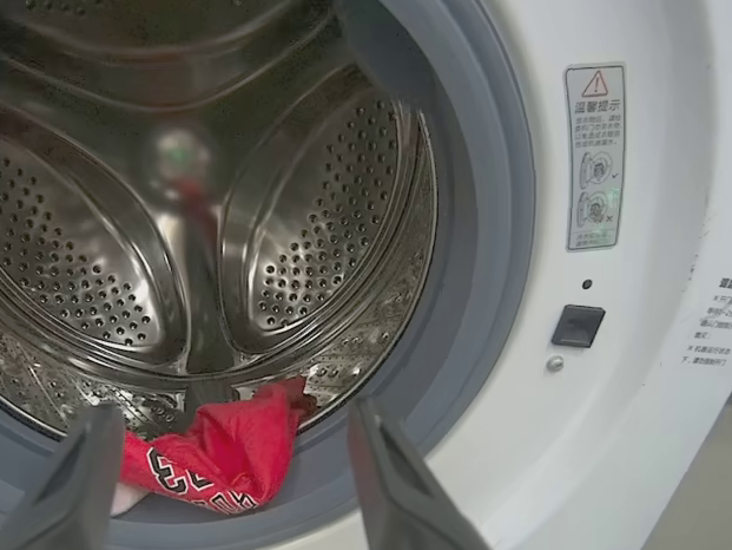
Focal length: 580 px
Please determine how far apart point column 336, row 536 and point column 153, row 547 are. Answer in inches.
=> ~3.9 in
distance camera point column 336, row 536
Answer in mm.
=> ~302 mm
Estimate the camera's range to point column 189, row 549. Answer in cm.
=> ~27.8 cm
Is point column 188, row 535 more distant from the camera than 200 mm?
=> yes
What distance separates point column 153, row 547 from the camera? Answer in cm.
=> ~26.9 cm
